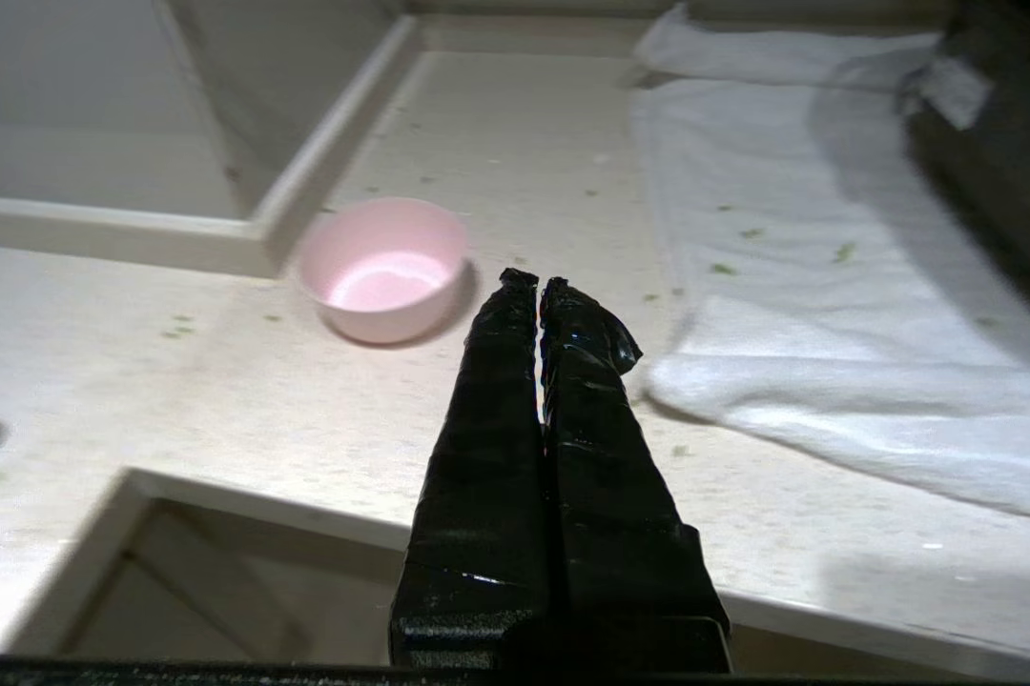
What's the camera's distance to the white cloth located at (867, 351)? Use a full sentence.

Along the camera's viewing axis, the white cloth located at (867, 351) is 37.1 centimetres out.

What's the actual width across the bowl? Use a full sentence.

The width of the bowl is 11.4 centimetres.

Checking: how far is the bowl from my camera right now? Use a full sentence.

The bowl sits 48.3 centimetres from the camera.

